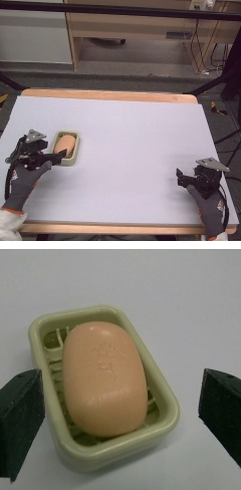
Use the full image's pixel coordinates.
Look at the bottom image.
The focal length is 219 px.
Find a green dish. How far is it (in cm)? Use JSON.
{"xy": [57, 330], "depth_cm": 18.7}
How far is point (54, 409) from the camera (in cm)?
13.9
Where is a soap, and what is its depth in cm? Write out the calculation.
Pixel: (104, 379)
Endpoints: (63, 383), (144, 374)
Span in pixels = sqrt((144 - 63)^2 + (383 - 374)^2) = 81 px
Real span: about 5.4 cm
Depth = focal length * real span / span in pixels = 219 * 5.4 / 81 = 14.6 cm
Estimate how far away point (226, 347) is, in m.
0.227
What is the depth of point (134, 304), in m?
0.248
